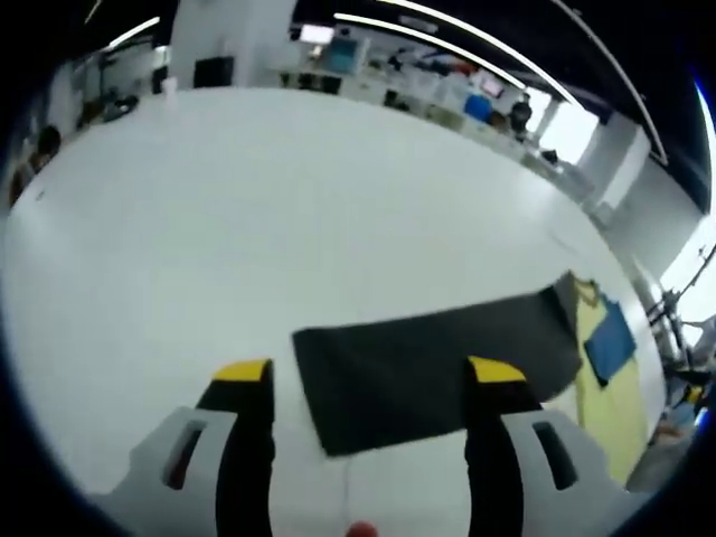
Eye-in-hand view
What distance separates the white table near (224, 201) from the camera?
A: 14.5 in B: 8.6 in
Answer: B
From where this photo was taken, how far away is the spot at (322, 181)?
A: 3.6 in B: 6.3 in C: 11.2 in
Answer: C
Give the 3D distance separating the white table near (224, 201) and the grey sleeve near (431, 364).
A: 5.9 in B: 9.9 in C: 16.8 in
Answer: B
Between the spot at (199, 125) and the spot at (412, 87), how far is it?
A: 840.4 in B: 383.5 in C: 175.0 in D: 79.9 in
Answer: D
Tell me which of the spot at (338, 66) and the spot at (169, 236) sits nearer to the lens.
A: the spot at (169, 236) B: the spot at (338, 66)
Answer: A
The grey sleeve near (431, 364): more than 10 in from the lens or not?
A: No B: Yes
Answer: A
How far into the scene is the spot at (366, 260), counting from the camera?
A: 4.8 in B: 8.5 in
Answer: B
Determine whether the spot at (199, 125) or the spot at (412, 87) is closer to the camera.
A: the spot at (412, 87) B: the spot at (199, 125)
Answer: B
